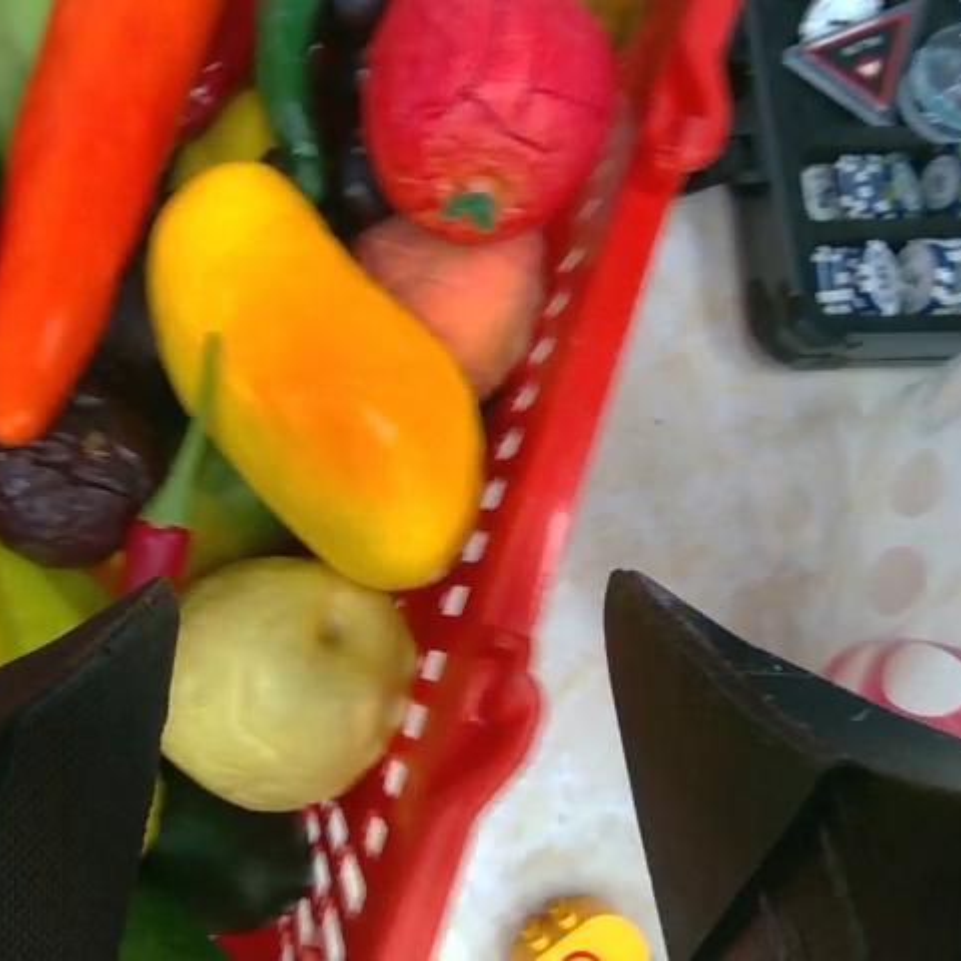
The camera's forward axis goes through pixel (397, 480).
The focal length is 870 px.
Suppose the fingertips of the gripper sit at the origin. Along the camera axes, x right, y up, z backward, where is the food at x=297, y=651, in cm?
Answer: (-2.5, -2.4, -6.9)
